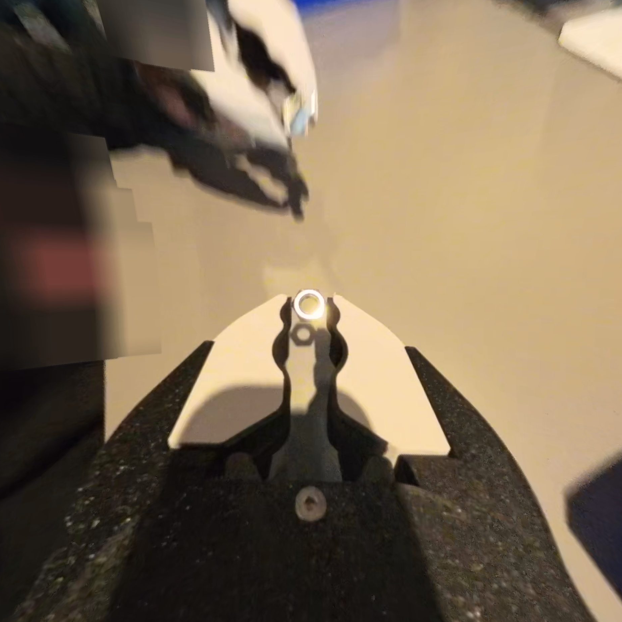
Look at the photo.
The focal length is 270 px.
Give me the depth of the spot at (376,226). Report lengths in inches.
9.1 inches

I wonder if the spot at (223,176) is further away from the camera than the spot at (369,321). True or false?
true

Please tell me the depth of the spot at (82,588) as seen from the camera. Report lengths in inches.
1.5 inches

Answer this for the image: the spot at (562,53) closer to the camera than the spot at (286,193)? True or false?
false

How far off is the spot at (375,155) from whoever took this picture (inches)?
10.7 inches

